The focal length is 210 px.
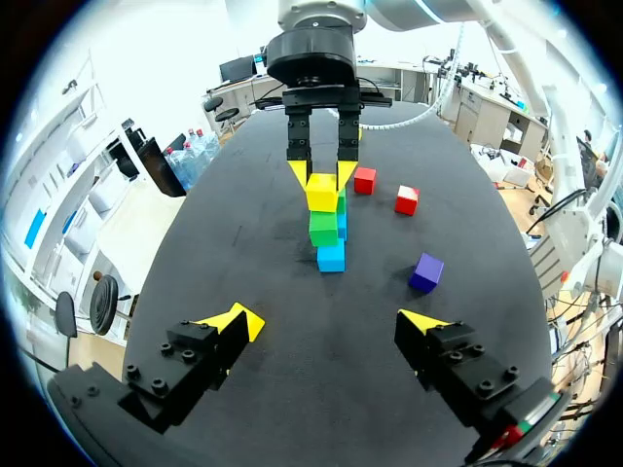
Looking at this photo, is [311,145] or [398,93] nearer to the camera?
[311,145]

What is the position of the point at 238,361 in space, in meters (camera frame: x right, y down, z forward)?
(-0.096, 0.143, 0.191)

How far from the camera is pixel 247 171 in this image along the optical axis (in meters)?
0.409

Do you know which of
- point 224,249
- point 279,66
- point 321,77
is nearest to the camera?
point 279,66

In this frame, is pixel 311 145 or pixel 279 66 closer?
pixel 279 66

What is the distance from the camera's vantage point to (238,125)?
2.525 metres

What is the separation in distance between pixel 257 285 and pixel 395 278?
173 millimetres

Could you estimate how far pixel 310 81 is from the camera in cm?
14.0

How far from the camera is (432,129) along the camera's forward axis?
0.462 m

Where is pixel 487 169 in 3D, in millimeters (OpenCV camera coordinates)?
(1491, -613, 1312)

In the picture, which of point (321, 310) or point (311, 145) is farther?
point (311, 145)

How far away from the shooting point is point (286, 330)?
21.2 cm

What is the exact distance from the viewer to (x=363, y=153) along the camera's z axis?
0.402 m

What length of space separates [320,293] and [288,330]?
0.058 meters

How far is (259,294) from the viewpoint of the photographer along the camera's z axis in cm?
24.1

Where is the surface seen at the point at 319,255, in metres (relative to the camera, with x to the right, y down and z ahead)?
(-0.001, 0.020, 0.231)

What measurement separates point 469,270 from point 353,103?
0.249m

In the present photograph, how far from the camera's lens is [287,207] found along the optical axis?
0.326m

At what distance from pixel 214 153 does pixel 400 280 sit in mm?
2061

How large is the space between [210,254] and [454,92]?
98.47 inches

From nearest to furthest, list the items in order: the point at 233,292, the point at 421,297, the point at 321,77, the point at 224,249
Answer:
the point at 321,77, the point at 421,297, the point at 233,292, the point at 224,249

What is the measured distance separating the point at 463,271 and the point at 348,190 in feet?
0.727

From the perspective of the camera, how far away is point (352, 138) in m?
0.184
